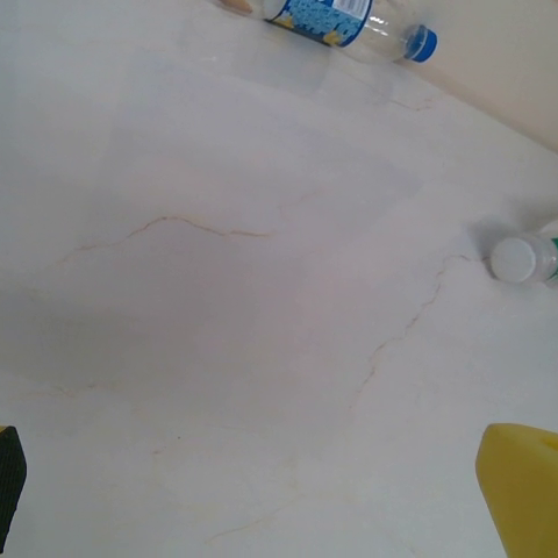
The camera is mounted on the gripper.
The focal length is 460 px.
Should the hand be moved left or right to match up with the bottle at (371, 29)?
right
Exercise: find the lateral displacement from the fingertips to the white cap.
right 21.6 cm
wrist view, fingers at the bottle at (371, 29), up or down?
up
What is the remaining forward travel for the fingers to reach the bottle at (371, 29)?
41.7 cm
